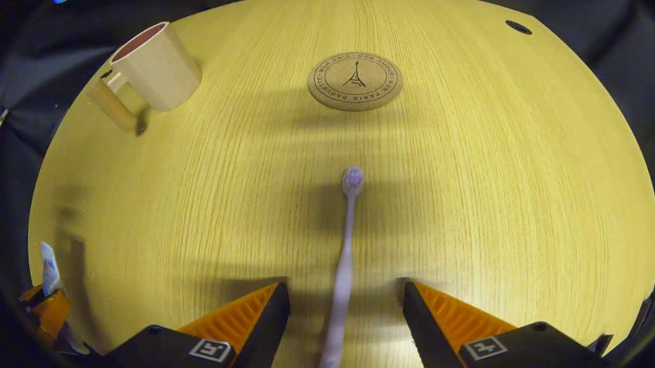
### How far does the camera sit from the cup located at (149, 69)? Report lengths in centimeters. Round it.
Roughly 17 cm.

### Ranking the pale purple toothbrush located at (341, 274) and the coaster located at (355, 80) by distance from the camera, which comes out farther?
The coaster.

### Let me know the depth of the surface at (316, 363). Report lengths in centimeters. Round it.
Roughly 13 cm.

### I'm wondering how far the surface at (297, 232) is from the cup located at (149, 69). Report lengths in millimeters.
Roughly 224 mm.

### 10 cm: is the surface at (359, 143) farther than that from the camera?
Yes.

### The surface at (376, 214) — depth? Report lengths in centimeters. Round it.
Roughly 16 cm.

